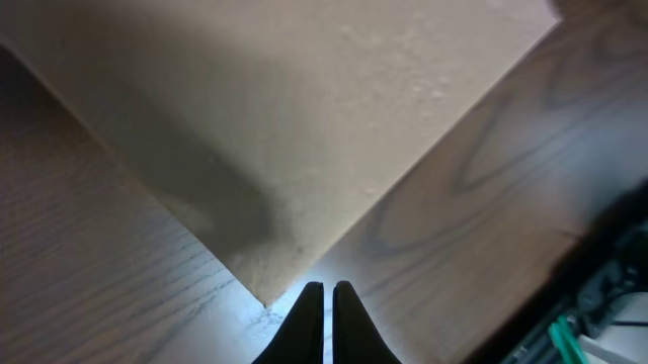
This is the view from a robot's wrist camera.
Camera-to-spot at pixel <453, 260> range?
0.29 m

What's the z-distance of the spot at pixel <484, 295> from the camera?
0.31 m

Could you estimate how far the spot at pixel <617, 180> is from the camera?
0.38 m

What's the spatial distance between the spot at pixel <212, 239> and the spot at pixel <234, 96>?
0.05 m

